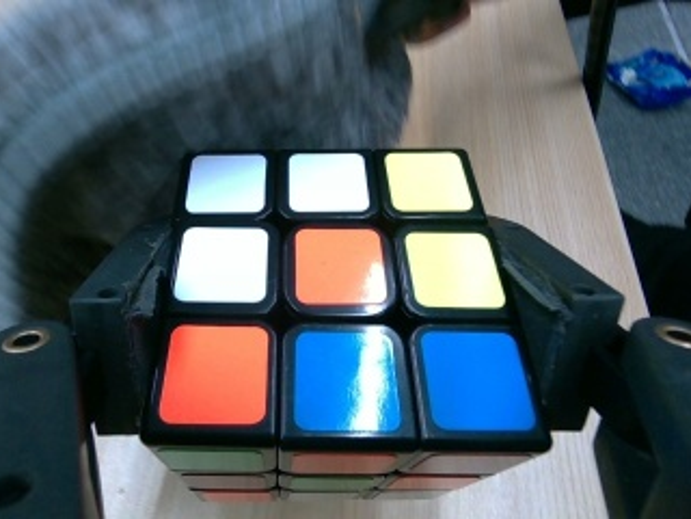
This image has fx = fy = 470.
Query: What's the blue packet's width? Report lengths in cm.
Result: 17.7 centimetres
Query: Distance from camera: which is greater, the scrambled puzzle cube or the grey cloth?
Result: The grey cloth
